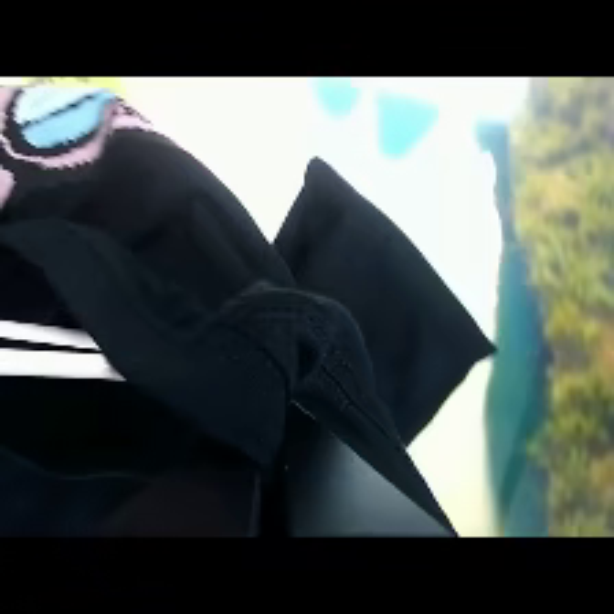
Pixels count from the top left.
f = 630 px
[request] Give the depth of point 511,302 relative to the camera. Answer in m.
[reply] 0.416m, roughly.
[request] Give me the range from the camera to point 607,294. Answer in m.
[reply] 0.419m or so.
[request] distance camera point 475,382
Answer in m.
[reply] Maybe 0.422m.
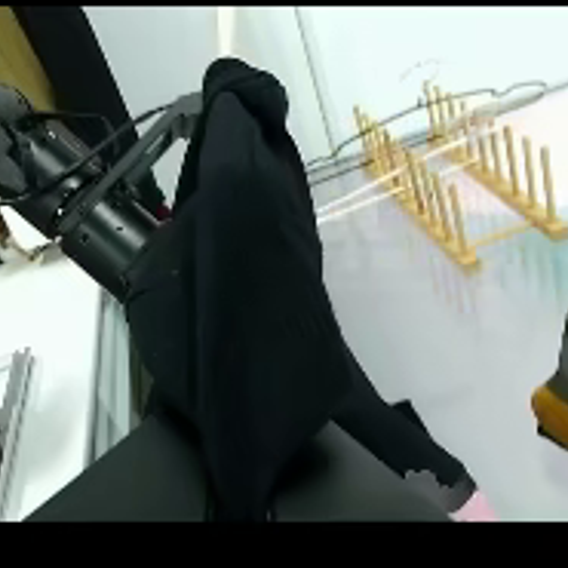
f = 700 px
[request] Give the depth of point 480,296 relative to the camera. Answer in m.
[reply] 0.733m, roughly.
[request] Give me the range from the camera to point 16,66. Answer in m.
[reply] 0.917m or so.
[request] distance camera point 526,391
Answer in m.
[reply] Maybe 0.606m.
